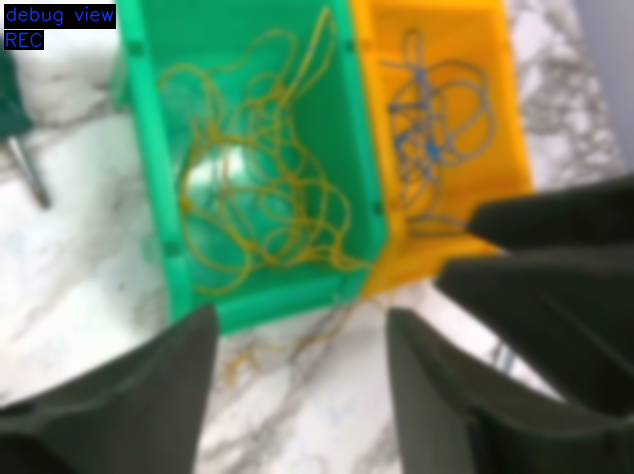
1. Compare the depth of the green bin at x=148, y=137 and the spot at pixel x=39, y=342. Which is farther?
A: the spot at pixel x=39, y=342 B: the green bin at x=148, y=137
A
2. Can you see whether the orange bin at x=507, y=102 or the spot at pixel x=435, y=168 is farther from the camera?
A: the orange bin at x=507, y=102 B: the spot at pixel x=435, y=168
B
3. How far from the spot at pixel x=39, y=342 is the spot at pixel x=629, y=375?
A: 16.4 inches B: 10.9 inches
B
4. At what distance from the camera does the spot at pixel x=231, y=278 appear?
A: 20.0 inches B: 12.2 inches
B
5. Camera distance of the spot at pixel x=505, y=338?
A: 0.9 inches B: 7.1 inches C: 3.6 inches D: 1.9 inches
B
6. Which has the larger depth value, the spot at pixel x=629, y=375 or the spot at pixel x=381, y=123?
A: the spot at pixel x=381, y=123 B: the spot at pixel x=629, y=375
A
